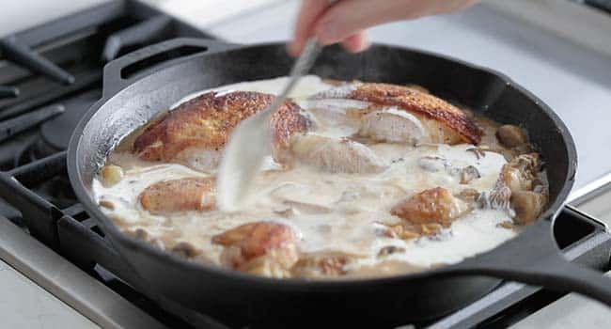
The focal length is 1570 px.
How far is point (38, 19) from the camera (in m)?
1.32
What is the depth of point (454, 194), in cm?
97.0
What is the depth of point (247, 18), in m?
1.40
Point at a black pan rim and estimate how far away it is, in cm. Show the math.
Pixel: (305, 283)
Edges: (86, 208), (575, 166)
Span in pixels = sqrt((575 - 86)**2 + (208 - 166)**2) = 491 px
Real span ~ 27.3 cm
Distance from the camera = focal length * real span / span in pixels = 1570 * 27.3 / 491 = 87.3 cm
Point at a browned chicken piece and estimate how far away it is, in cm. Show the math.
Pixel: (214, 129)
Edges: (133, 144), (301, 114)
Span in pixels = sqrt((301 - 133)**2 + (144 - 114)**2) = 171 px
Real span ~ 11.2 cm
Distance from the camera = focal length * real span / span in pixels = 1570 * 11.2 / 171 = 102.8 cm
